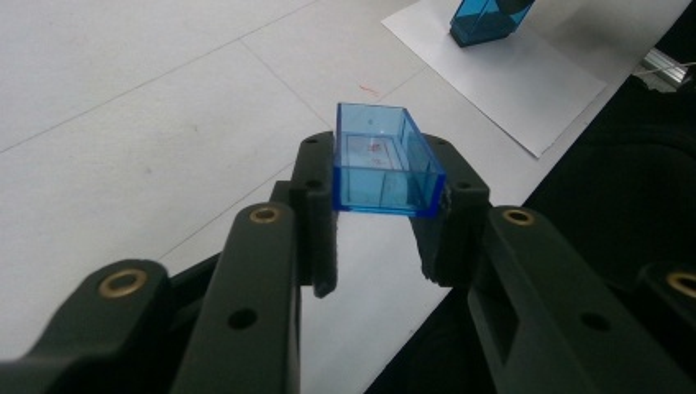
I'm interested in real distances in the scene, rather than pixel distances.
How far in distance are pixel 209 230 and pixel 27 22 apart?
0.170m

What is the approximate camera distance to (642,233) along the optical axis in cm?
22.3

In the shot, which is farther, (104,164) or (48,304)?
(104,164)

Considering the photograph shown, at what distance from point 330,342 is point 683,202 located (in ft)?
0.781

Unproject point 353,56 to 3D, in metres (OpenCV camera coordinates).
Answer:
(0.004, -0.096, 0.242)

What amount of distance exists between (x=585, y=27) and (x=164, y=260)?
366mm

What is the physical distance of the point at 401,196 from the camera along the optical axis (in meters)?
0.091

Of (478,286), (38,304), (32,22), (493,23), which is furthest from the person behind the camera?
(493,23)

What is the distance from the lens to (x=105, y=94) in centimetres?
19.7

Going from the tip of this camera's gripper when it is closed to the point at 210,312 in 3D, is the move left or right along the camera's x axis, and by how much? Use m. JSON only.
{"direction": "left", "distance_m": 0.026}

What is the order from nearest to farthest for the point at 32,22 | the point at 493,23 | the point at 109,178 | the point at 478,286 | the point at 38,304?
the point at 478,286, the point at 38,304, the point at 109,178, the point at 32,22, the point at 493,23

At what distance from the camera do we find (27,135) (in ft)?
0.585

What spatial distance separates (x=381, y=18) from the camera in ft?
0.862

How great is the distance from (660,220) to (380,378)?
0.688 feet

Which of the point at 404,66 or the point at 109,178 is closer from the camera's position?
the point at 109,178

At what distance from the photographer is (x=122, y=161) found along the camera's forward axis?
182 millimetres

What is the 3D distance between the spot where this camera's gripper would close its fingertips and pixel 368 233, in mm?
86

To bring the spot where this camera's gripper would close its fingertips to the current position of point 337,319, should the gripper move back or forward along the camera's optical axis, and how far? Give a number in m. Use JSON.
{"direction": "forward", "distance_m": 0.061}

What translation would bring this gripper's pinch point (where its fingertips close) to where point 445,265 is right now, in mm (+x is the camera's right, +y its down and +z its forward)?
(20, 22, -16)

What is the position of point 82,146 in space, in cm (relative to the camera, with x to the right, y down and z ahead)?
(-13.6, -2.6, 18.1)

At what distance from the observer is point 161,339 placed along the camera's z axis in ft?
0.198

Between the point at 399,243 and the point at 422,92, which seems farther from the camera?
the point at 422,92

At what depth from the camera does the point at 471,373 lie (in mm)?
173

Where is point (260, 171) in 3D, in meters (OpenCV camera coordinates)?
(-0.048, -0.014, 0.194)

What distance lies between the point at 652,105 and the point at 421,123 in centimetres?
23.0

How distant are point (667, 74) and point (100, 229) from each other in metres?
1.450

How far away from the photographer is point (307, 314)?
167 millimetres
